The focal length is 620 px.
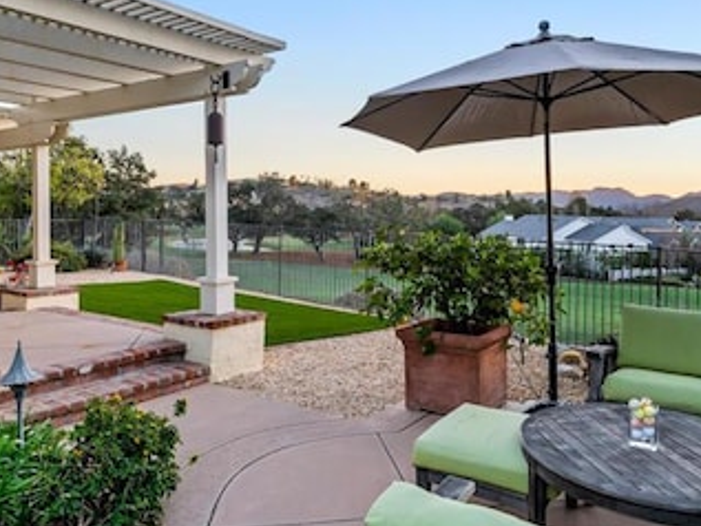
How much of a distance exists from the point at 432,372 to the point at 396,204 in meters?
16.7

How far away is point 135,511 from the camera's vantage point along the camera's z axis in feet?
10.3

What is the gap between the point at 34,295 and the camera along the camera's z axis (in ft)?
29.6

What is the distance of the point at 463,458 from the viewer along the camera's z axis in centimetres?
308

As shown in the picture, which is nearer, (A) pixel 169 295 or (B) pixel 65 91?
(B) pixel 65 91

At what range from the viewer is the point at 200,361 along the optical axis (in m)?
6.11

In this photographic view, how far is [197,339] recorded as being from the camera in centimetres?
611

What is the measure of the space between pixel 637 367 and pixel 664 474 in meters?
1.91

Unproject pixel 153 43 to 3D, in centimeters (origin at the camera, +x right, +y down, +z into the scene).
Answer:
(-167, -188, 508)

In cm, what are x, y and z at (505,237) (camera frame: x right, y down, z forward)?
(132, -24, 527)

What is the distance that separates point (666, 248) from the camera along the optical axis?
621 cm

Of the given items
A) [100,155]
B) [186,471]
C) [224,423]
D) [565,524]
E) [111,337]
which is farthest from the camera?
[100,155]

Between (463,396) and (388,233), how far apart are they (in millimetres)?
1531

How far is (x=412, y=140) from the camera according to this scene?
476 cm

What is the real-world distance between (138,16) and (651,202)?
22218 mm

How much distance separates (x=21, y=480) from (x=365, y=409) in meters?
2.69

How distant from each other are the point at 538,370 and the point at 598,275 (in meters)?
1.40

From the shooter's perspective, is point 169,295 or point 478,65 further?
point 169,295

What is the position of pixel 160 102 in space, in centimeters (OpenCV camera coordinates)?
(-200, -170, 636)

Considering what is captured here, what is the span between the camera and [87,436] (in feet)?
10.6

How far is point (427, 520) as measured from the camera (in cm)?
150

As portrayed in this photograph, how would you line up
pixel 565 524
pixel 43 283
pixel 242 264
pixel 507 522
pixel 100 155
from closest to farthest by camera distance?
1. pixel 507 522
2. pixel 565 524
3. pixel 43 283
4. pixel 242 264
5. pixel 100 155

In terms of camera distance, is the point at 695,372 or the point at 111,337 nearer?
the point at 695,372
